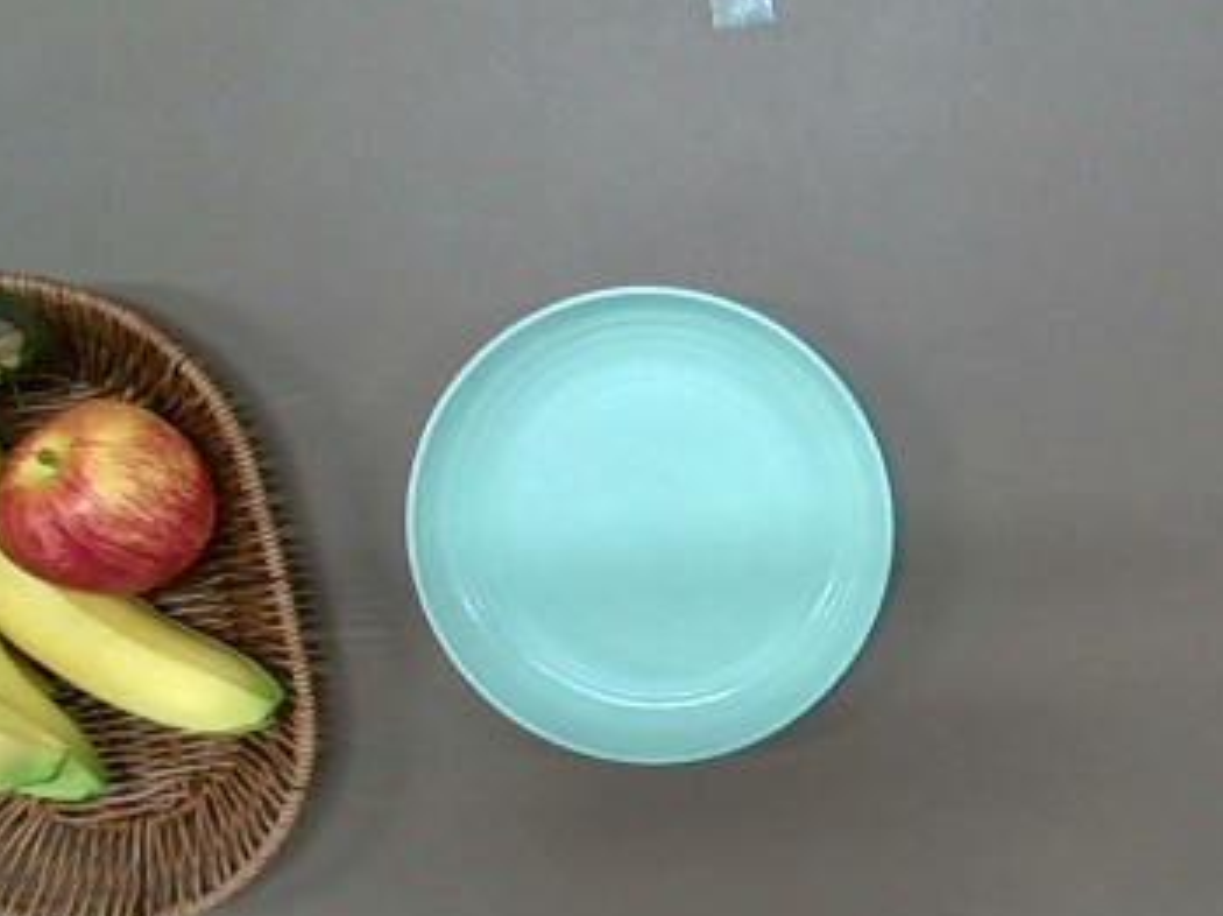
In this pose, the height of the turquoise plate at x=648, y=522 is 1.8 centimetres.
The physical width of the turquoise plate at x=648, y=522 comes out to 19.6 centimetres.
